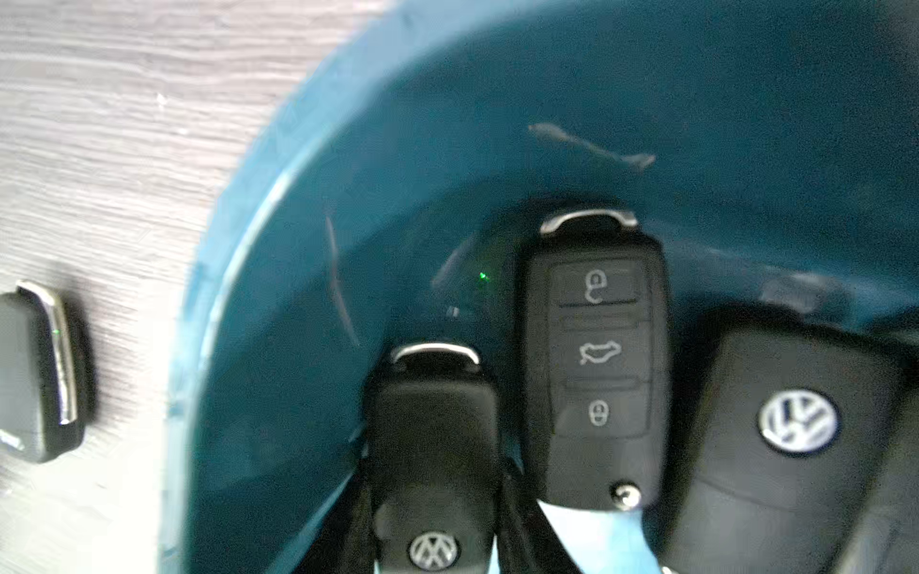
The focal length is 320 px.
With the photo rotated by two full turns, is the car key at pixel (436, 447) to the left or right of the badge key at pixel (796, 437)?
left

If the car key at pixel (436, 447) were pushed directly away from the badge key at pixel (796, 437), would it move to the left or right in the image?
left

